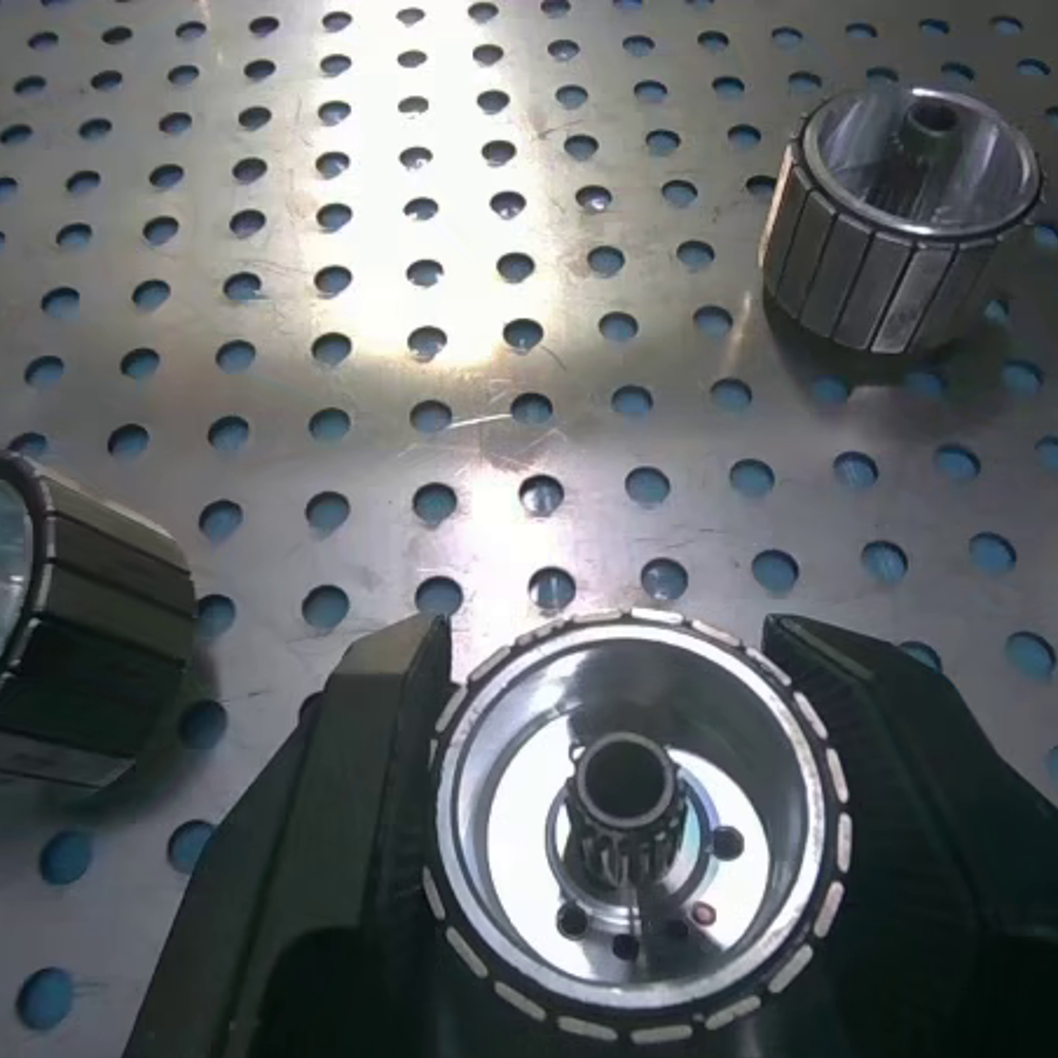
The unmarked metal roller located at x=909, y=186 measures 33 millimetres across.
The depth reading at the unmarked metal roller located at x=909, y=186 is 138 millimetres.
